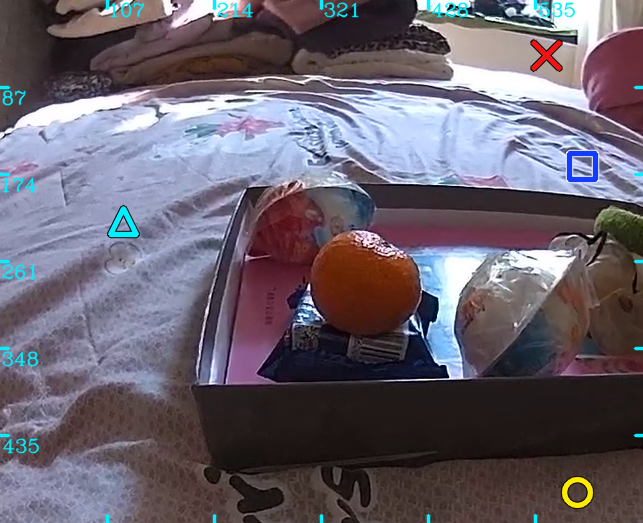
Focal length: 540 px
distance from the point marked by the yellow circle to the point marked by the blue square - 50.8 centimetres
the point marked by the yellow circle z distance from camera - 15.4 centimetres
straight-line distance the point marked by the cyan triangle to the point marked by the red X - 302.3 centimetres
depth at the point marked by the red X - 276.2 centimetres
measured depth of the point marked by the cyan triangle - 38.0 centimetres
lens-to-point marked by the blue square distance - 57.1 centimetres
